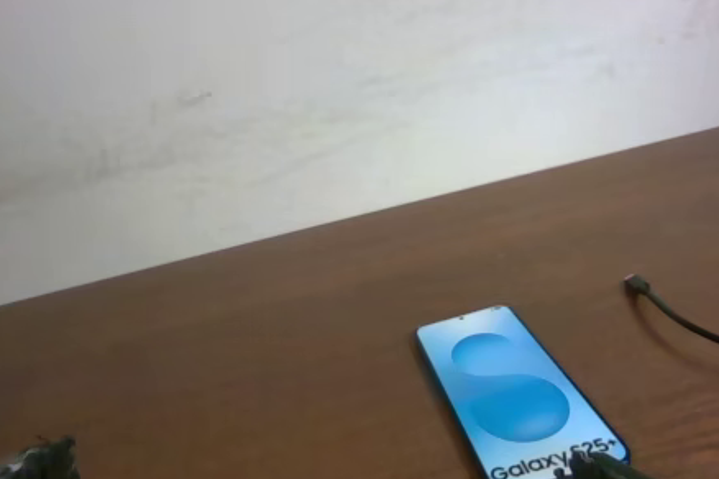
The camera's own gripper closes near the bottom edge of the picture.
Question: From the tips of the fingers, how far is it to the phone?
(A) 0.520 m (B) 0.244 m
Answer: B

